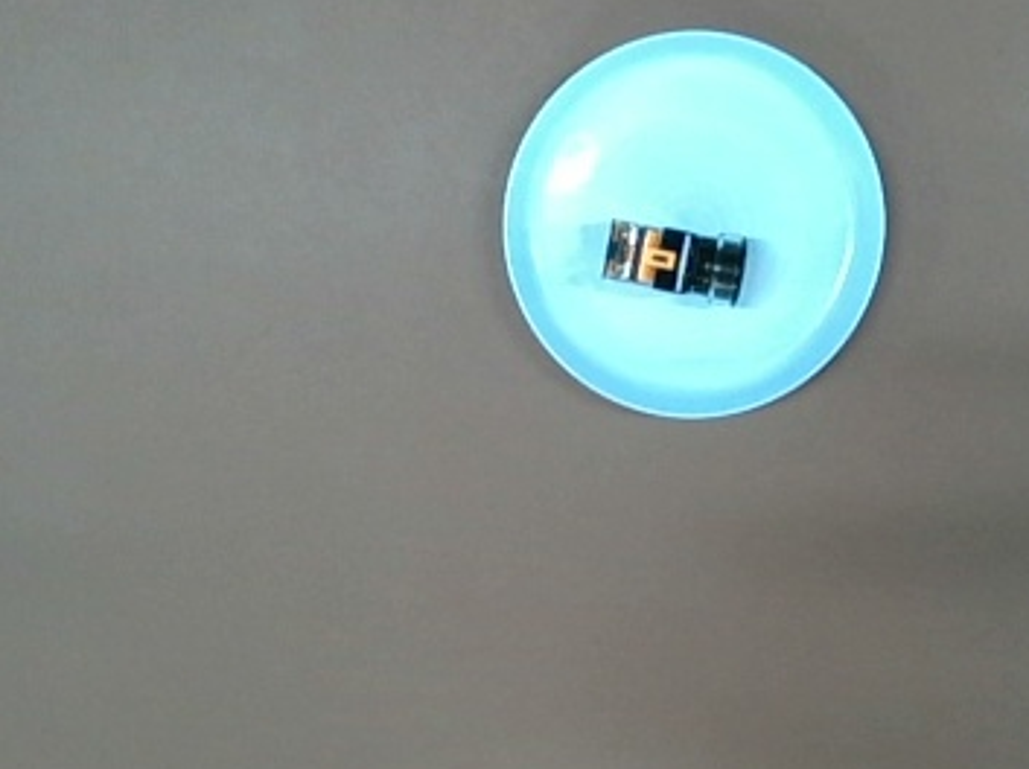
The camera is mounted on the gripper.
1. Does the blue plate near (709, 132) span less than 90 mm in width?
a) No
b) Yes
a) No
2. Left or right: in which direction does the blue plate near (709, 132) need to move to be horizontally centred, with the camera kept still?
a) right
b) left
b) left
